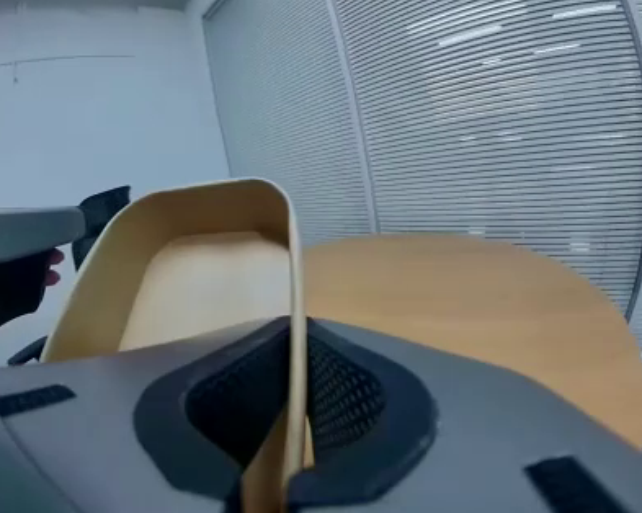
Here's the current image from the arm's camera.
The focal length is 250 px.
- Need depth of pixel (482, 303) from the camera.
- I'd estimate 472 mm.
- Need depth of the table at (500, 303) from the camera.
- I'd estimate 454 mm.
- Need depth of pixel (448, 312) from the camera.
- I'd estimate 477 mm.
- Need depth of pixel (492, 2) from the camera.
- I'd estimate 452 mm.
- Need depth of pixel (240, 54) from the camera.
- I'd estimate 1173 mm.
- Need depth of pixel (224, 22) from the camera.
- I'd estimate 1124 mm.
